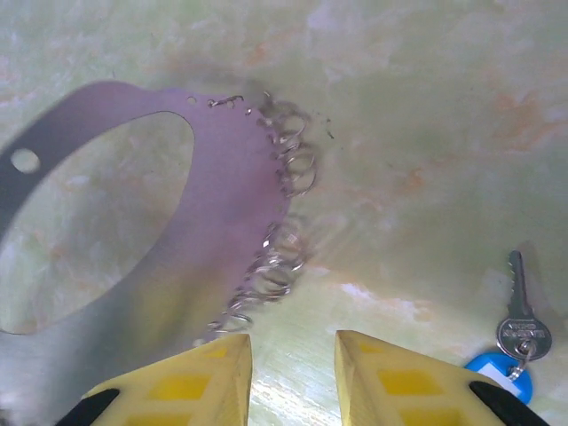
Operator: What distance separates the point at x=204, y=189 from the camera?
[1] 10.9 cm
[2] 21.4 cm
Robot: [2]
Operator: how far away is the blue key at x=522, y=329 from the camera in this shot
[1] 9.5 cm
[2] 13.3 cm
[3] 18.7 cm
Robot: [2]
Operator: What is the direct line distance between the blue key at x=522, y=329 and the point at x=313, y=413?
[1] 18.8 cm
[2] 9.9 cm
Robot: [2]
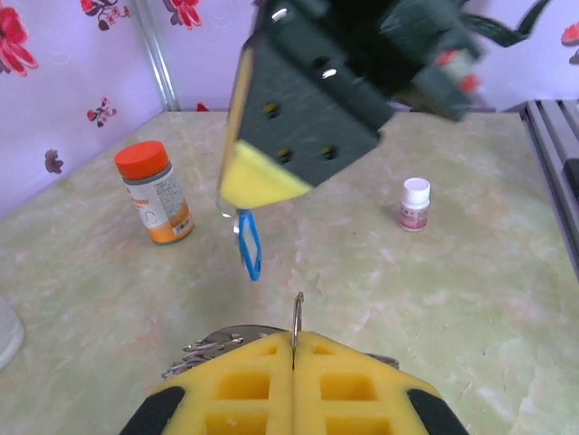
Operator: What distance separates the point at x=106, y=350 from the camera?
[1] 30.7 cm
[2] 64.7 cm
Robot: [1]
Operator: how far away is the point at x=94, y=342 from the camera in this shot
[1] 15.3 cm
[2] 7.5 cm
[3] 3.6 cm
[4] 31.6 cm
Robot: [4]
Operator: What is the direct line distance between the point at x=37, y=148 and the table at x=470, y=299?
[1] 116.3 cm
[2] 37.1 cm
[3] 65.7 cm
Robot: [3]
